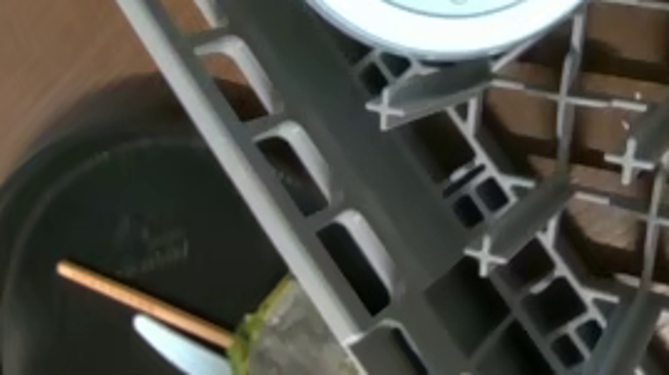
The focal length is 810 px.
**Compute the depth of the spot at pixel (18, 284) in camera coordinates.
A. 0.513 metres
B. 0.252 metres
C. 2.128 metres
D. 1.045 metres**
A.

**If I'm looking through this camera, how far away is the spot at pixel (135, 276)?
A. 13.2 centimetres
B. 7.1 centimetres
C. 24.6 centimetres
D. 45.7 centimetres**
D.

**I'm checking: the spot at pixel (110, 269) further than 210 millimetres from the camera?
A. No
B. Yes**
B.

